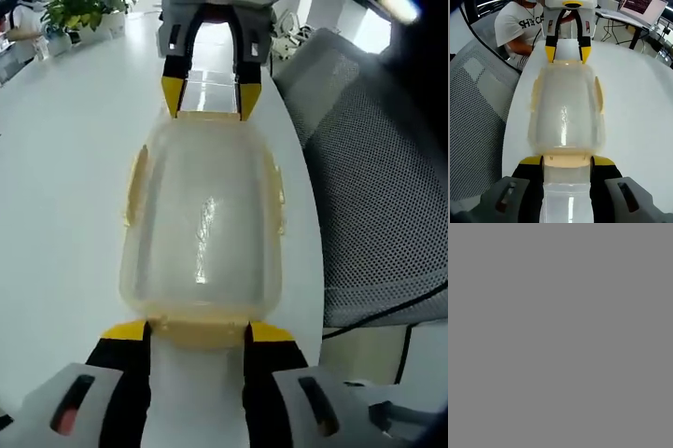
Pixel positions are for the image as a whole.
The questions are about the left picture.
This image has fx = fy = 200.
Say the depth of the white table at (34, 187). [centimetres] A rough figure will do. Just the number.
16

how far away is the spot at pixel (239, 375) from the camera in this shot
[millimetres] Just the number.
133

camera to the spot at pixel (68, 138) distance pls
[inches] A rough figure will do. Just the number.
8

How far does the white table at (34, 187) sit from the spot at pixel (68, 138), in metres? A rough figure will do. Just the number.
0.08

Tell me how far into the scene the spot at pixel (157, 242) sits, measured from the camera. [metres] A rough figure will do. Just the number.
0.16

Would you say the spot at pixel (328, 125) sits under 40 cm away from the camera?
Yes.

